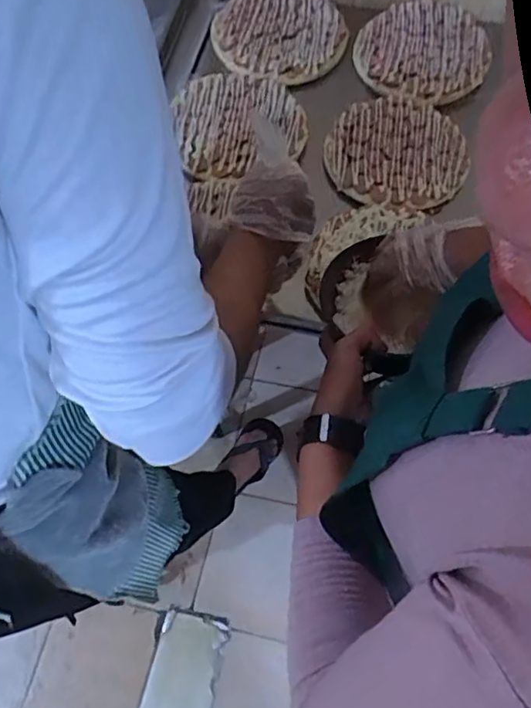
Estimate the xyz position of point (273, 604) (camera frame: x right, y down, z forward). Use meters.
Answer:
(0.019, 0.585, 1.336)

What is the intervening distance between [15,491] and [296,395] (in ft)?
3.685

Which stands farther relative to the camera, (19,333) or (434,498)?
(19,333)

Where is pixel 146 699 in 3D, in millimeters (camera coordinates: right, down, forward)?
(-257, 745, 1238)

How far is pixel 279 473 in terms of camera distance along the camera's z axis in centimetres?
143.2

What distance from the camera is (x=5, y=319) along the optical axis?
1.143 ft

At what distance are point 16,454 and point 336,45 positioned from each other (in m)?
0.808

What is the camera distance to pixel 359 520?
1.418ft

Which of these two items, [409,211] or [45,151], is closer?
[45,151]

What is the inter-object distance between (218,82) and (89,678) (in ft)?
4.042

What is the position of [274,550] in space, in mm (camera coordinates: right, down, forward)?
(21, 474, 1383)

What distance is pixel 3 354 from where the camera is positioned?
0.367m

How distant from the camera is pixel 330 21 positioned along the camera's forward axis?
0.946 metres

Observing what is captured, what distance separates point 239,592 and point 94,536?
2.984ft

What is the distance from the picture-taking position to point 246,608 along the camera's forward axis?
4.358ft

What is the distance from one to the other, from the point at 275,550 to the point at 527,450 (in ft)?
4.101

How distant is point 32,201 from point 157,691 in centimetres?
126.7

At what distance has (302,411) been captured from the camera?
1.531 meters

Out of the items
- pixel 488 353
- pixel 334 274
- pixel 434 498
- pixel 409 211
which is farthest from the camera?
pixel 409 211

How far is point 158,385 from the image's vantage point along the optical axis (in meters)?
0.352

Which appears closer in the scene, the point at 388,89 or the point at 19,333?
the point at 19,333

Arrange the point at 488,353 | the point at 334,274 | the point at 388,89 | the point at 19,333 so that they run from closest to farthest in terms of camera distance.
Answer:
the point at 488,353 < the point at 19,333 < the point at 334,274 < the point at 388,89

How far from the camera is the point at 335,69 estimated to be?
3.006ft
